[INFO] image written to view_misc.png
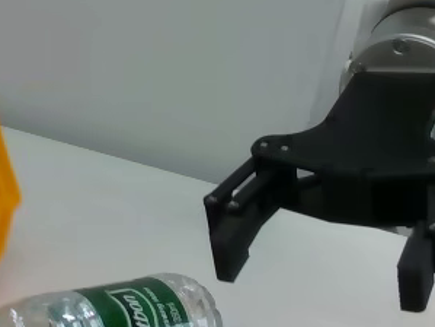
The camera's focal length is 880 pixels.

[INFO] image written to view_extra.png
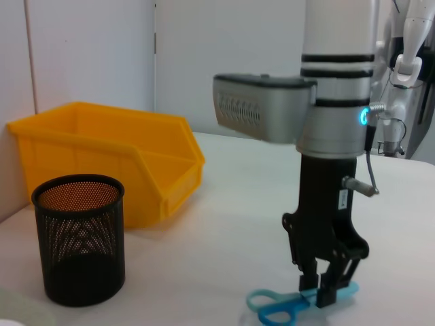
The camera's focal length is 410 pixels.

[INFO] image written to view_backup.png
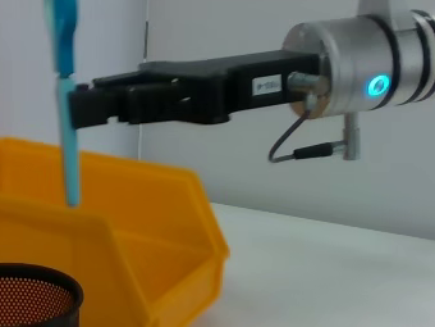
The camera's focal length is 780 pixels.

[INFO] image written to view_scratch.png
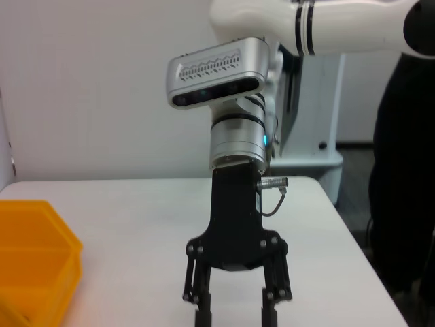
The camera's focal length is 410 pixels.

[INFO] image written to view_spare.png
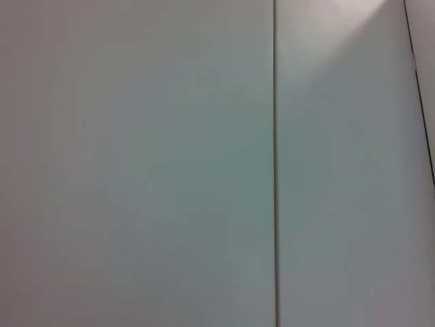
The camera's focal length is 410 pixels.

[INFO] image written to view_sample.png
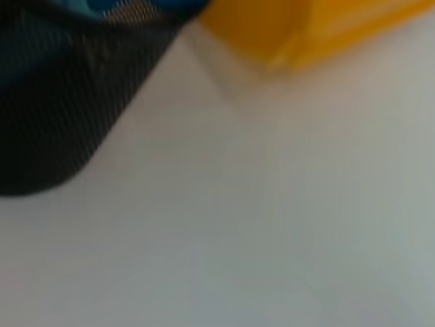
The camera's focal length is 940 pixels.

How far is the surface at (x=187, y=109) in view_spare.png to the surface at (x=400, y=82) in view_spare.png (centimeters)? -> 49.6 cm
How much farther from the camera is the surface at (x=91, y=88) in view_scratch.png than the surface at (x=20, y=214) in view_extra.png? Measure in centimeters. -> 22.0 cm
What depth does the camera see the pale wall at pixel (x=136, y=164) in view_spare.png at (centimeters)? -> 43.8 cm
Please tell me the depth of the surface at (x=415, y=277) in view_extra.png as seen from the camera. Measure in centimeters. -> 46.8 cm
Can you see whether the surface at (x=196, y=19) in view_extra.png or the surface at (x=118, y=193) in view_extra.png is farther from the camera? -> The surface at (x=196, y=19) in view_extra.png
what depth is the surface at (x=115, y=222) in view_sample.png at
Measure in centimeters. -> 35.6 cm
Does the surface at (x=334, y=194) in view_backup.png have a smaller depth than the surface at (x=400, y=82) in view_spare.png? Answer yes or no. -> No
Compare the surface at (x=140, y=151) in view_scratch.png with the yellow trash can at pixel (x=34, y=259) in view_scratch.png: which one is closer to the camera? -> The yellow trash can at pixel (x=34, y=259) in view_scratch.png
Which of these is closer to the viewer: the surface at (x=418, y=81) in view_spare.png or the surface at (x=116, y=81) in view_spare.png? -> The surface at (x=116, y=81) in view_spare.png
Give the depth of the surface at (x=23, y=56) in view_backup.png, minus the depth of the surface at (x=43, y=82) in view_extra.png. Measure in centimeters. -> 12.2 cm
